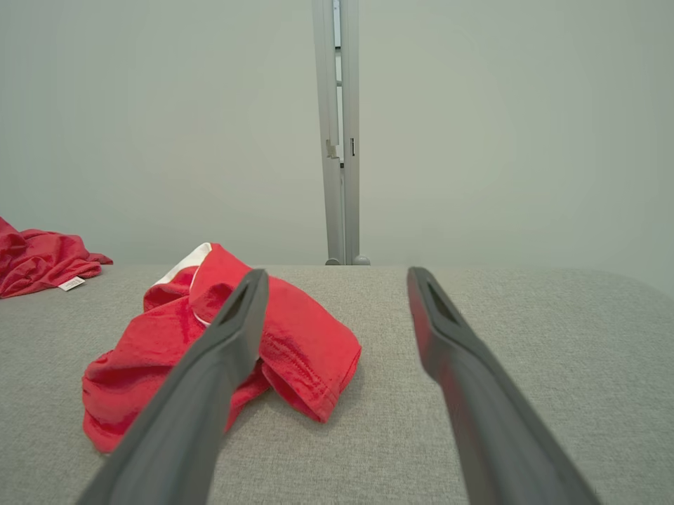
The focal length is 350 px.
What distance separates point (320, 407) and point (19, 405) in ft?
0.829

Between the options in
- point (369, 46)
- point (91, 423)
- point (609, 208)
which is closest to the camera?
point (91, 423)

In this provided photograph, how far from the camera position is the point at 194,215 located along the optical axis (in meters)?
0.793

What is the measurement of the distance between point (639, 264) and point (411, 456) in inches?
30.40

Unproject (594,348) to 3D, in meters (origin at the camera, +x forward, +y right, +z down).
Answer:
(0.319, 0.235, 0.088)

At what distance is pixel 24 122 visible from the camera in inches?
29.10

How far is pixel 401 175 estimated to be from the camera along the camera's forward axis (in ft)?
2.352

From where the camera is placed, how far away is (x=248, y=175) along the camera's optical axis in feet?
2.432

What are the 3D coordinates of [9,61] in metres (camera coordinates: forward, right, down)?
(0.684, -0.701, -0.411)

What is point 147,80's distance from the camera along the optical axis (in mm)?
678

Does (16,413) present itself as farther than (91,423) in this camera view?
Yes

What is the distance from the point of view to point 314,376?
0.237m

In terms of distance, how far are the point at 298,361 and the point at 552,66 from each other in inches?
26.63

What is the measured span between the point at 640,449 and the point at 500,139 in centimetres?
56.8

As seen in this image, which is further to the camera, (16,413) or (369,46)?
(369,46)

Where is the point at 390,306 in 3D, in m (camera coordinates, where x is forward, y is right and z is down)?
(0.381, 0.058, 0.060)

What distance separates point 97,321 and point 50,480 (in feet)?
0.615

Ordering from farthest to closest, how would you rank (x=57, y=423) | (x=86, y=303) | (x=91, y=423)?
(x=86, y=303)
(x=57, y=423)
(x=91, y=423)

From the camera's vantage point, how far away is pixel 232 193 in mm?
761

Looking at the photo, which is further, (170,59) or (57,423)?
(170,59)

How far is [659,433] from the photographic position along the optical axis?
238 millimetres

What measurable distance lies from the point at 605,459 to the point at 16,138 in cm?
113.9

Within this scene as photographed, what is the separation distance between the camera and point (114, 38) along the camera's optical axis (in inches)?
25.55
